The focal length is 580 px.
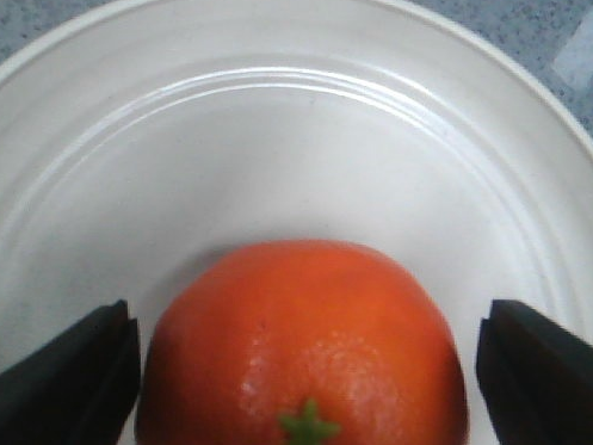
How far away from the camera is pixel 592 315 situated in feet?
0.553

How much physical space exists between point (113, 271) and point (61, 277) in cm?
1.3

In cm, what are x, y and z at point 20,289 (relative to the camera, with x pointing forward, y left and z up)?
(15.4, 7.1, -1.7)

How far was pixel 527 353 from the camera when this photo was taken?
93mm

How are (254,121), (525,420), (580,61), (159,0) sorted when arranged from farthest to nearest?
1. (580,61)
2. (254,121)
3. (159,0)
4. (525,420)

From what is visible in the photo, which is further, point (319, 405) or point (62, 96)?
point (62, 96)

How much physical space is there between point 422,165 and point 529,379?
97 mm

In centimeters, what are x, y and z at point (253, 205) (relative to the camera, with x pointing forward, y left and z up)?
(17.1, 1.3, 0.5)

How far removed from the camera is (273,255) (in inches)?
4.56

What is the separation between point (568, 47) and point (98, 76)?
159mm

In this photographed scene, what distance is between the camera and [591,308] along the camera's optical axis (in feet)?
0.554

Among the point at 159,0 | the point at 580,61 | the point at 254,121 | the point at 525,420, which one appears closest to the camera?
the point at 525,420

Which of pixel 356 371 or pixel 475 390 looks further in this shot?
pixel 475 390

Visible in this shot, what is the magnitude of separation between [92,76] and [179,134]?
29mm

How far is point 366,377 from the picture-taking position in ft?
0.324

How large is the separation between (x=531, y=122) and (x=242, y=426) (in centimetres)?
12.3

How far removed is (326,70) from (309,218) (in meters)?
0.044

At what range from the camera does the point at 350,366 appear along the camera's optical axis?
0.325 feet

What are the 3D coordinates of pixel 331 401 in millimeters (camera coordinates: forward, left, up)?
(97, -6, -29)

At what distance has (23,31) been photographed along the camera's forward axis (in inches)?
6.78

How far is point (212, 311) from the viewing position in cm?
10.7

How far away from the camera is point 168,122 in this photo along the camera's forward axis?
0.171m

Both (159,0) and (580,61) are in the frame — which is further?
(580,61)
